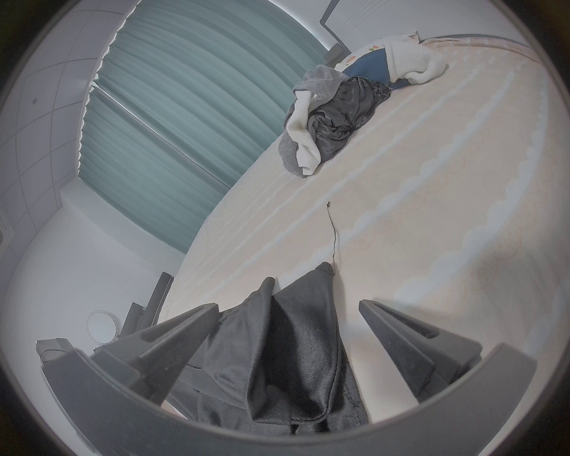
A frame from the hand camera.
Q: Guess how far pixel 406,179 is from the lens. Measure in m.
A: 0.122 metres
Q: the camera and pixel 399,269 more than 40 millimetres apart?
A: Yes
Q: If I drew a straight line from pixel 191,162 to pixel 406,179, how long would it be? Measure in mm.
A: 1881 millimetres
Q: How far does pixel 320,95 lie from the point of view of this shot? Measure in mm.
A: 211 millimetres
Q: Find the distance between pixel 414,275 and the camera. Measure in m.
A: 0.082 metres
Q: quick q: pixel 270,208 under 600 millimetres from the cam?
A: Yes
